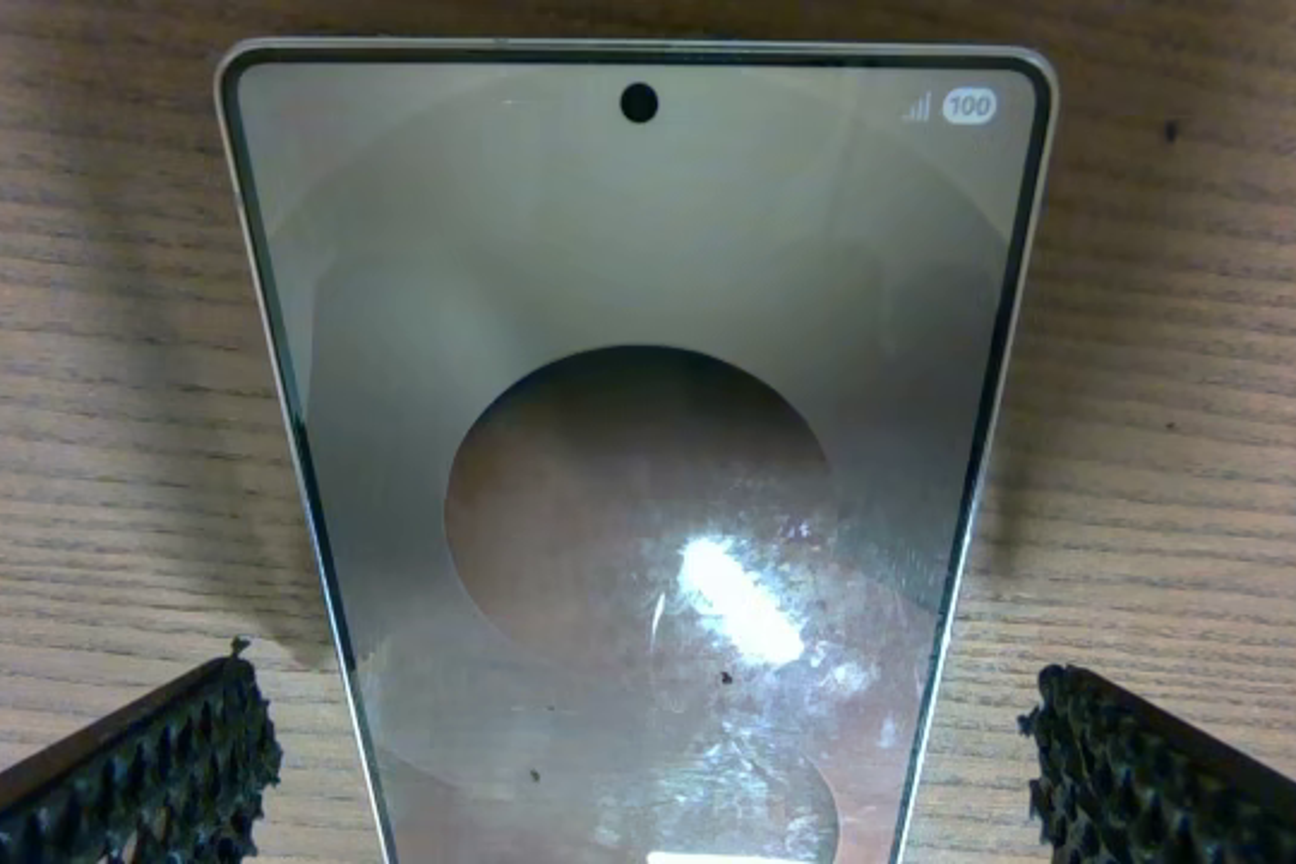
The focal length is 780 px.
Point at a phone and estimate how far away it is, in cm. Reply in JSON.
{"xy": [642, 260], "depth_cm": 7.9}
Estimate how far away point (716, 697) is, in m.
0.10
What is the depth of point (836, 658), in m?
0.10
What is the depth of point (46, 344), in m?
0.09
